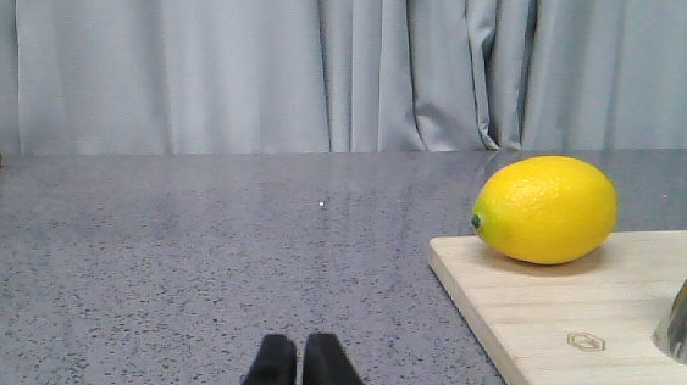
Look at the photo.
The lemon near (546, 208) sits 34 cm from the camera.
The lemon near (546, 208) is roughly 8 cm across.
